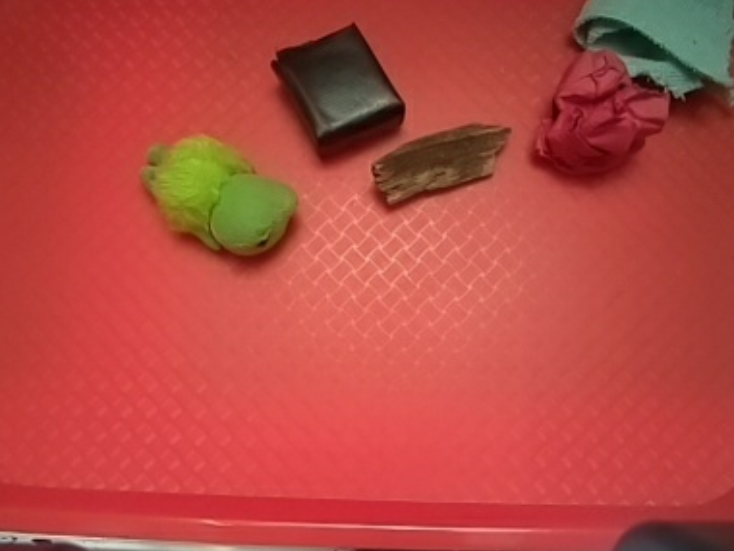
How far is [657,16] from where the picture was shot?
304 millimetres

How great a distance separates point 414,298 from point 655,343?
0.112m

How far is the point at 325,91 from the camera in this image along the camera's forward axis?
0.960 feet

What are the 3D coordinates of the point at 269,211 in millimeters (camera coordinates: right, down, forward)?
(-41, -27, 275)

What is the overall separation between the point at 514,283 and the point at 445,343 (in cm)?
4.2

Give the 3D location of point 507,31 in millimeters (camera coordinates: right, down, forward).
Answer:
(68, -119, 325)

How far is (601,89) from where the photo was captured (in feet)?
0.933

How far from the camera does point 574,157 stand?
11.76 inches

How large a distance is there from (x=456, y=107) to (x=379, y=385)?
13.8 centimetres

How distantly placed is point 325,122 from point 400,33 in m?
0.070

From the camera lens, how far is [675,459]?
28.1cm

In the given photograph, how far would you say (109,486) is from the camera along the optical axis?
27.3 cm

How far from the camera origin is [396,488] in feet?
0.903

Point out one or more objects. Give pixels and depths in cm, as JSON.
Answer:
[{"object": "dark block", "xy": [338, 82], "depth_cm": 29.4}, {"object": "bark chip", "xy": [441, 161], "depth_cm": 30.2}, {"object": "blue cloth", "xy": [671, 4], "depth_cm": 31.8}, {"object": "red tray", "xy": [327, 519], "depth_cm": 26.2}, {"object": "red fabric wad", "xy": [601, 113], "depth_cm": 28.6}, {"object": "plush toy", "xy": [219, 196], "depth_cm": 27.5}]

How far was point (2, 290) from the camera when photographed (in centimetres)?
29.1
